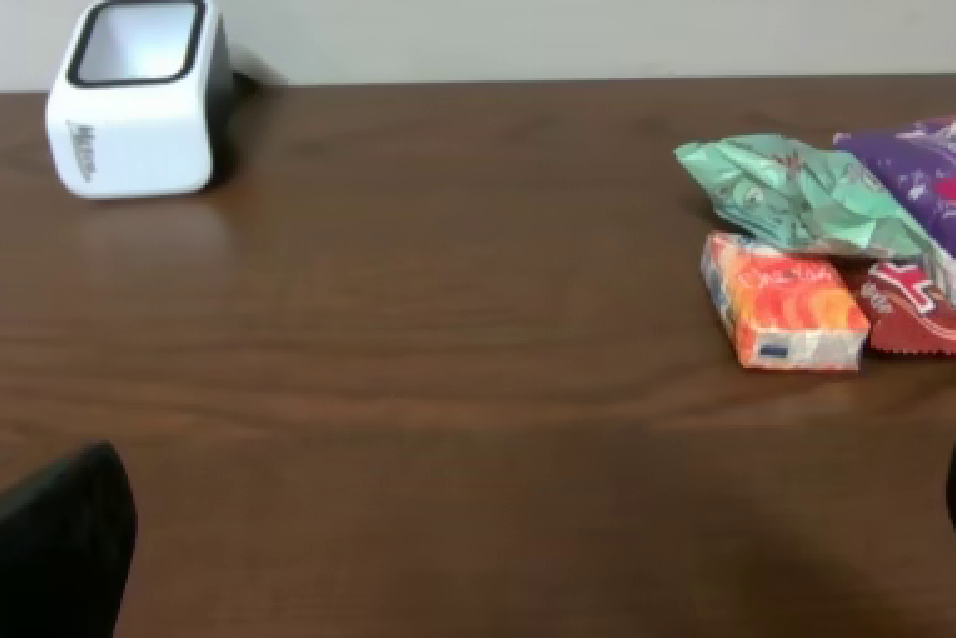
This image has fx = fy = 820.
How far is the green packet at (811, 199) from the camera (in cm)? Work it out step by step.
True span ~ 11.0 cm
Opposite edges: (685, 167), (922, 228)
Span in pixels = sqrt((922 - 685)**2 + (228 - 167)**2) = 245 px
Depth = focal length * true span / span in pixels = 820 * 11.0 / 245 = 36.8 cm
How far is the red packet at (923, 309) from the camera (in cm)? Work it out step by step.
True span ~ 3.4 cm
Opposite edges: (923, 273), (923, 354)
Span in pixels = 354 - 273 = 81 px
Depth = focal length * true span / span in pixels = 820 * 3.4 / 81 = 34.4 cm
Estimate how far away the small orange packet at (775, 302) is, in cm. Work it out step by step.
True span ~ 5.9 cm
Opposite edges: (715, 300), (858, 305)
Span in pixels = sqrt((858 - 715)**2 + (305 - 300)**2) = 143 px
Depth = focal length * true span / span in pixels = 820 * 5.9 / 143 = 33.8 cm
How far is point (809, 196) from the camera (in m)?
0.361
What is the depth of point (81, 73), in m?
0.463
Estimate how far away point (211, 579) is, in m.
0.268
